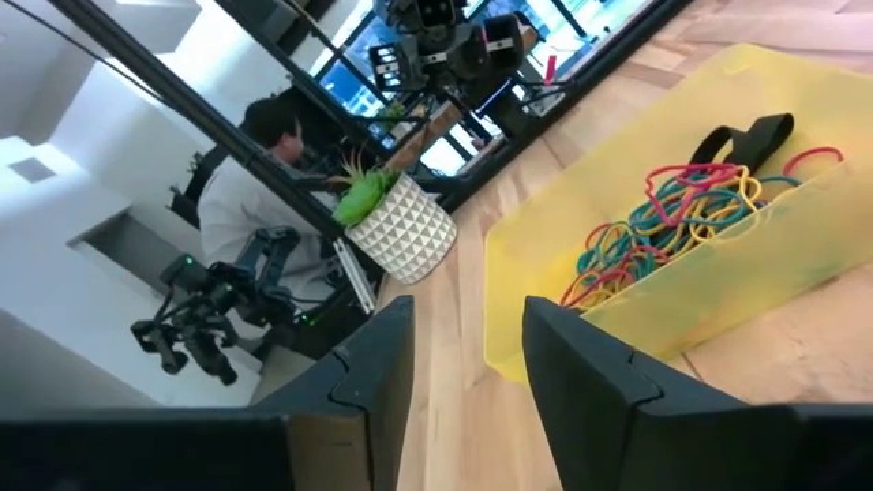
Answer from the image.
1. The yellow bin located at (798, 243) is where the plant pot located at (404, 236) has to end up. Which way does it move, left or right?
right
2. The yellow bin located at (798, 243) is the target. Does the plant pot located at (404, 236) need to go farther from the camera or closer to it to reach it? Answer with one word.
closer
3. Estimate the width of the plant pot located at (404, 236): is it below 10 in?
yes
